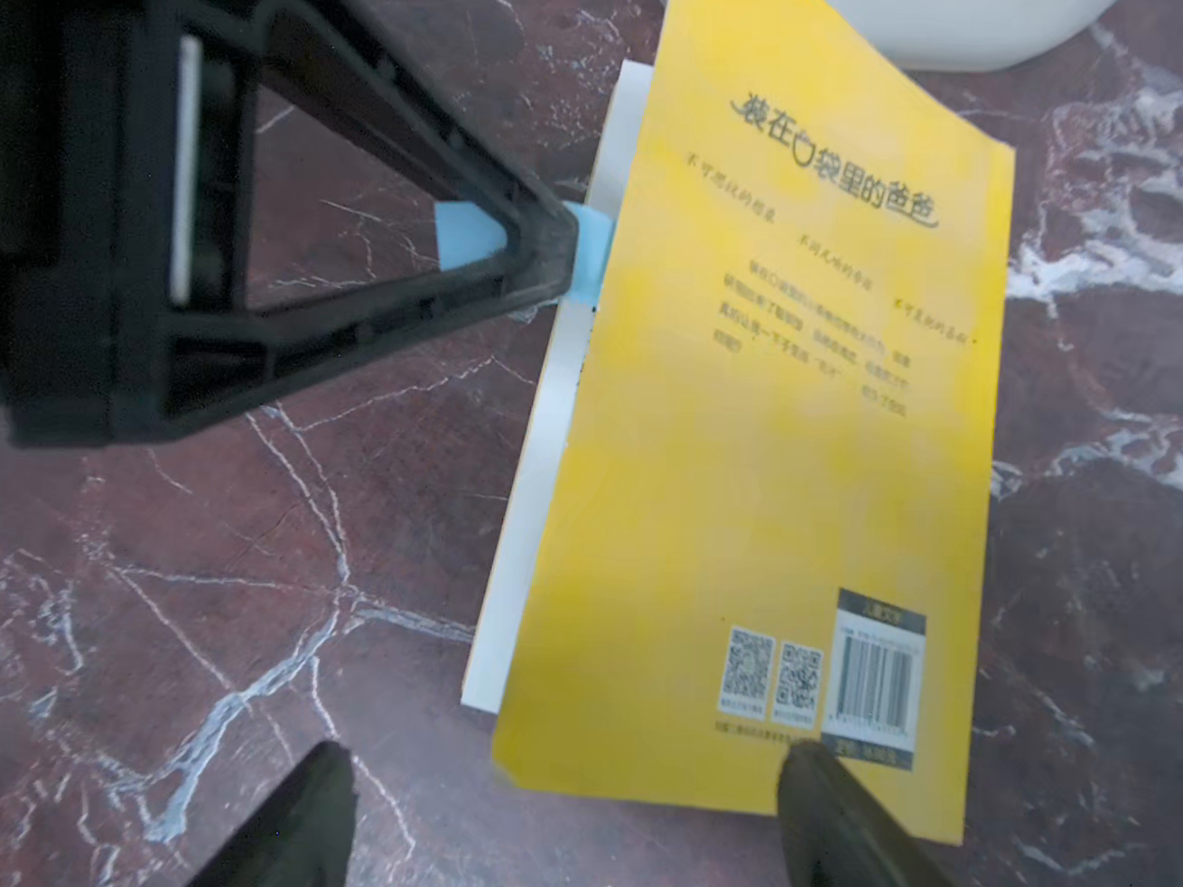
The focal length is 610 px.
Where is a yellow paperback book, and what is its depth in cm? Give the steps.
Location: (762, 455)
Endpoints: (725, 810), (830, 9)
Size in the image = sqrt((830 - 725)^2 + (810 - 9)^2) = 808 px
Real size: about 20.4 cm
Distance from the camera = focal length * real size / size in the image = 610 * 20.4 / 808 = 15.4 cm
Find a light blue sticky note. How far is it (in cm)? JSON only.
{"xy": [591, 254], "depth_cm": 13.5}
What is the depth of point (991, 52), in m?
0.22
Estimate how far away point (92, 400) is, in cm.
6.9
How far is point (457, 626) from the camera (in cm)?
18.9
